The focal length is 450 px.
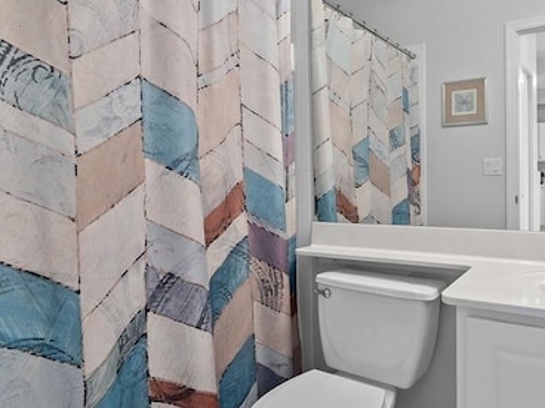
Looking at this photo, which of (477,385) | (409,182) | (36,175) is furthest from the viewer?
(409,182)

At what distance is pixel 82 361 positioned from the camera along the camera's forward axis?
4.11 feet

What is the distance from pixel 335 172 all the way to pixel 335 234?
0.26m

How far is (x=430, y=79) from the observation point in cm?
158

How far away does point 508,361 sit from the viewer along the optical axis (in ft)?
3.16

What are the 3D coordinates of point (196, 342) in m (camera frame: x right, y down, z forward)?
(-0.22, 0.42, 1.45)

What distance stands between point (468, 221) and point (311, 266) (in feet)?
2.21

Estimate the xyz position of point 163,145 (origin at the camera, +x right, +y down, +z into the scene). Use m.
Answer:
(-0.31, -0.18, 1.39)

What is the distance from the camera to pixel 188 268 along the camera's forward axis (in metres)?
1.43

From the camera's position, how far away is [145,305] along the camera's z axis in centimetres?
138

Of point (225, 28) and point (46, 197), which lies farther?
point (225, 28)

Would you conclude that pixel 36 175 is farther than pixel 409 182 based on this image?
No

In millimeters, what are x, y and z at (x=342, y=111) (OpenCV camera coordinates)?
(302, -393, 1857)

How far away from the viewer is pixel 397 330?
1449mm

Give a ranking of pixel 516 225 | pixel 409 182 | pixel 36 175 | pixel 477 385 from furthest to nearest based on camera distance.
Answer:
1. pixel 409 182
2. pixel 516 225
3. pixel 36 175
4. pixel 477 385

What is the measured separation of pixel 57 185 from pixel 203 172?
1.46 feet

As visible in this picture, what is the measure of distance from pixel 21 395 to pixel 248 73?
1150 millimetres

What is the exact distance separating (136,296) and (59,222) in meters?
0.29

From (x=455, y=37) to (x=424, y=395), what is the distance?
1.34 m

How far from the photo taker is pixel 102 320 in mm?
1273

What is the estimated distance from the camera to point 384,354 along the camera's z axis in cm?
148

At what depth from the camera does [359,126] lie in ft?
6.01

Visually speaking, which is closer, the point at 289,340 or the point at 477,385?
the point at 477,385
